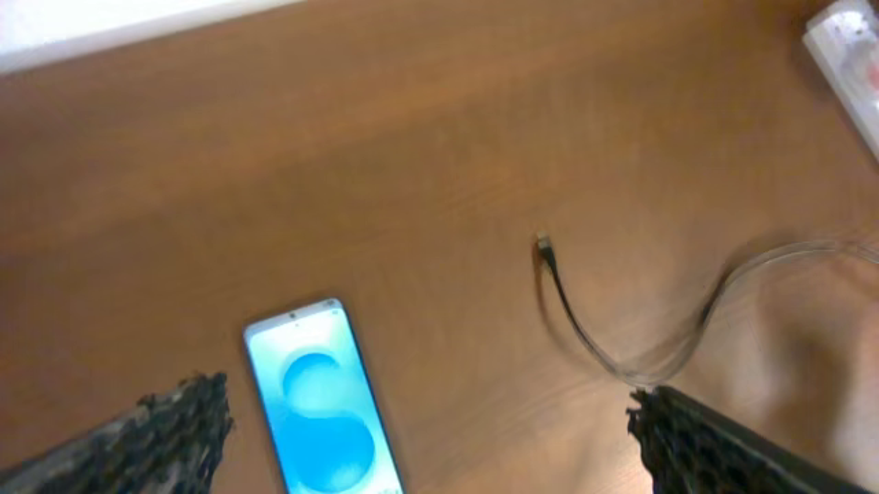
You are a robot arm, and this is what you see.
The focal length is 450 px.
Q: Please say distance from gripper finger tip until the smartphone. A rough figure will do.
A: The gap is 252 mm.
